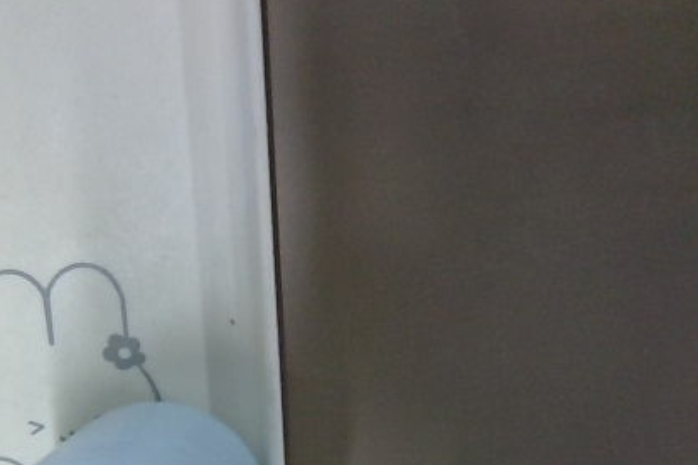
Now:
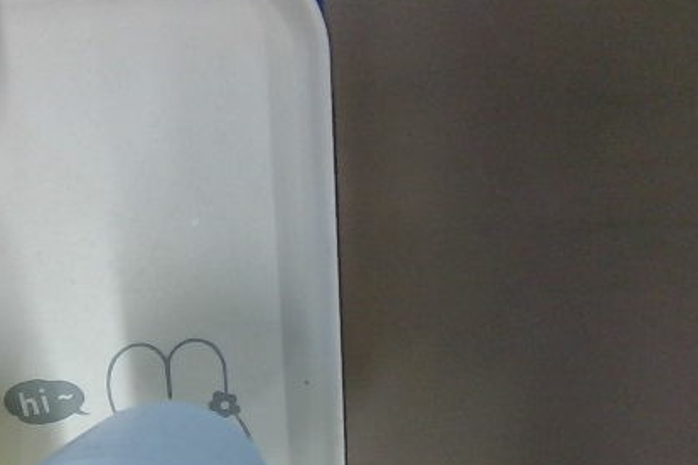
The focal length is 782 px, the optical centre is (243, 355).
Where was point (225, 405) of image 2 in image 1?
[125, 353]
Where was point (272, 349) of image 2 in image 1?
[185, 278]
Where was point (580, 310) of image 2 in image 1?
[593, 227]
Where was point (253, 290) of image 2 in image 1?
[158, 198]
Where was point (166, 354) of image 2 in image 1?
[43, 285]
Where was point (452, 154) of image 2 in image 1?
[424, 10]
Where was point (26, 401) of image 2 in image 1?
out of view
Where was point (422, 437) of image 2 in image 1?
[384, 396]
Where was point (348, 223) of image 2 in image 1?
[284, 106]
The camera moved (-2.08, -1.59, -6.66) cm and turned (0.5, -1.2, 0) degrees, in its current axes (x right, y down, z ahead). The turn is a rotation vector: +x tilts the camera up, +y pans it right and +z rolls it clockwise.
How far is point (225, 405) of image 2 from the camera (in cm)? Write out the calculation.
Match in image 1: (125, 353)
Lens distortion: small
Corrected for the turn = (125, 353) rotated by (-0.5, 1.2, 0) degrees = (142, 360)
Disparity in x = 142 - 225 = -83 px
Pixels from centre = 142 - 243 = -101 px
Depth = (focal length × move right - pixels from centre × move ahead) / disparity = (782 × (-2.08) - (-101) × (-6.66)) / (-83) = (-1626.56 - 672.66) / (-83) = -2299.22 / (-83) = 27.7 cm
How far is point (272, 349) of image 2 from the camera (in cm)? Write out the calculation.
Match in image 1: (185, 278)
Lens distortion: small
Corrected for the turn = (185, 278) rotated by (-0.5, 1.2, 0) degrees = (201, 285)
Disparity in x = 201 - 272 = -71 px
Pixels from centre = 201 - 243 = -42 px
Depth = (focal length × move right - pixels from centre × move ahead) / disparity = (782 × (-2.08) - (-42) × (-6.66)) / (-71) = (-1626.56 - 279.72) / (-71) = -1906.28 / (-71) = 26.8 cm
